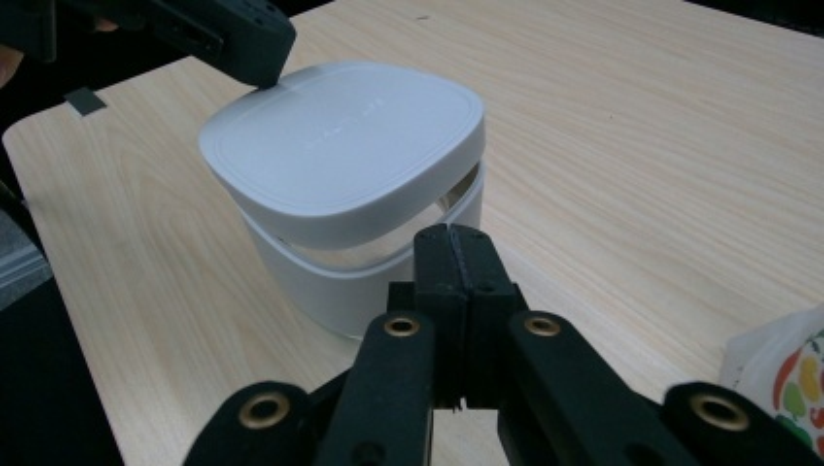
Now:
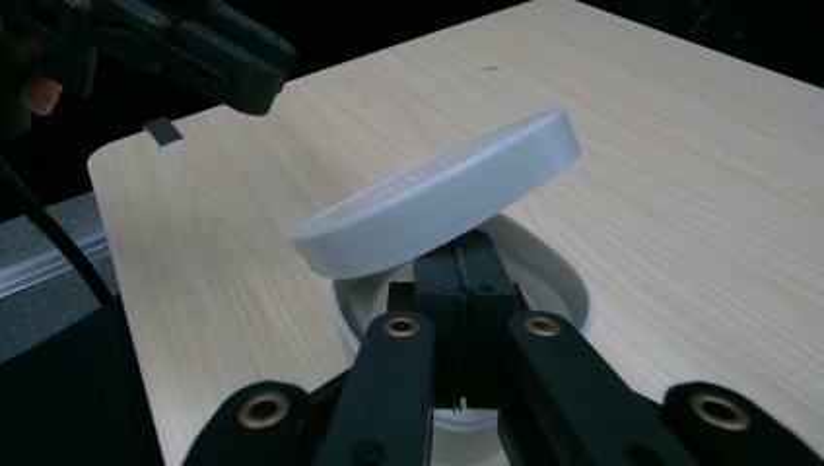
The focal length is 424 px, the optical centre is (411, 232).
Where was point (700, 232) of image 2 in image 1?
[622, 146]
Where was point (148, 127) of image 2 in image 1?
[69, 98]
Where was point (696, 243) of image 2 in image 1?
[619, 156]
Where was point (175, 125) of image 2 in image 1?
[98, 94]
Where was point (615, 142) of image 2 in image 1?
[542, 75]
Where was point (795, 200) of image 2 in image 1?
[707, 112]
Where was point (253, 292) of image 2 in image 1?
[188, 240]
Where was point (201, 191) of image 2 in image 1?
[129, 153]
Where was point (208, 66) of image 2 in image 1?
moved
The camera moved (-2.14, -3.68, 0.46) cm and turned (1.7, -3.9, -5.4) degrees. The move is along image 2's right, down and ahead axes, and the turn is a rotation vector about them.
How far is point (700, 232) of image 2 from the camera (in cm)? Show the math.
In image 1: (622, 146)
Lens distortion: small
Corrected for the turn = (622, 146) rotated by (-1.7, 3.9, 5.4) degrees = (665, 178)
Parallax in y = 178 - 232 = -54 px
Pixels from centre = 178 - 232 = -54 px
Depth = (focal length * move down - pixels from centre * move ahead) / parallax = (424 * (-3.68) - (-54) * 0.46) / (-54) = (-1560.32 - (-24.84)) / (-54) = -1535.48 / (-54) = 28.4 cm
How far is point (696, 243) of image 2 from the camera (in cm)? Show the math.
In image 1: (619, 156)
Lens distortion: small
Corrected for the turn = (619, 156) rotated by (-1.7, 3.9, 5.4) degrees = (661, 188)
Parallax in y = 188 - 243 = -55 px
Pixels from centre = 188 - 232 = -44 px
Depth = (focal length * move down - pixels from centre * move ahead) / parallax = (424 * (-3.68) - (-44) * 0.46) / (-55) = (-1560.32 - (-20.24)) / (-55) = -1540.08 / (-55) = 28.0 cm
